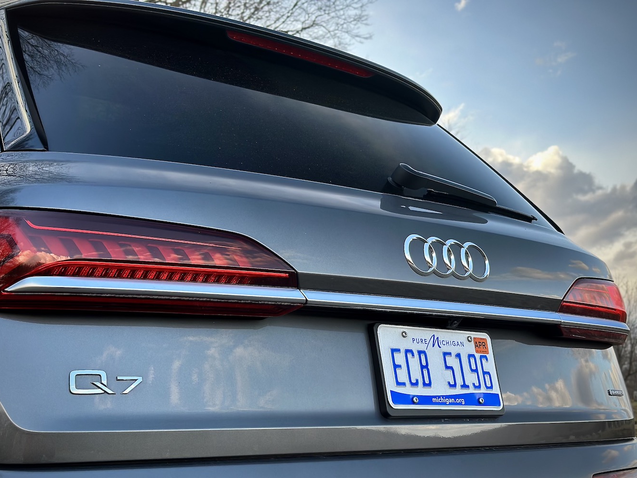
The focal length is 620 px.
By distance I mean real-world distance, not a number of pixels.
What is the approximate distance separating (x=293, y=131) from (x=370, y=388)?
2.33 feet

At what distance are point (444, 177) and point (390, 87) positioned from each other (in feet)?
1.24

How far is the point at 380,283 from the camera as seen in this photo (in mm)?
1431

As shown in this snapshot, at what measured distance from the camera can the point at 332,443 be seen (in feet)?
4.33

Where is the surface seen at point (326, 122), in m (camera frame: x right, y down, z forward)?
(0.02, -0.34, 1.78)

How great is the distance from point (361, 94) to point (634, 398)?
34.3m

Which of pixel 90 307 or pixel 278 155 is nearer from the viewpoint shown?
pixel 90 307

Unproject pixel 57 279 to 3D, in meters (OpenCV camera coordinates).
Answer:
(-0.48, 0.07, 1.13)

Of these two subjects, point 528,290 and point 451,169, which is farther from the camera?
point 451,169

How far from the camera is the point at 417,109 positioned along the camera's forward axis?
2.20 meters

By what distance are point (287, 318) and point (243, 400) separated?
7.9 inches

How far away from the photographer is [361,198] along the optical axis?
1.56m

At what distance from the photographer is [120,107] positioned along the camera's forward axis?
1474 millimetres

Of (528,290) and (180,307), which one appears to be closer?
(180,307)

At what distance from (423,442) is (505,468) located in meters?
0.24

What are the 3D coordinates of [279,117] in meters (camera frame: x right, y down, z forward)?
(-0.11, -0.33, 1.68)

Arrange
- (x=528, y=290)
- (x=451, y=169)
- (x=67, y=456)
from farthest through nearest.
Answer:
1. (x=451, y=169)
2. (x=528, y=290)
3. (x=67, y=456)

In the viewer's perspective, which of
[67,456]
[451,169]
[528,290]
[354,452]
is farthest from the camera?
[451,169]

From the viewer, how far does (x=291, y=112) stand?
1731mm

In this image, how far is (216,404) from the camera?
123cm

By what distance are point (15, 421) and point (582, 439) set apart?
1456 mm

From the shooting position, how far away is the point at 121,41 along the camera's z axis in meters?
1.64

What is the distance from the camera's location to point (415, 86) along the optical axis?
6.98ft
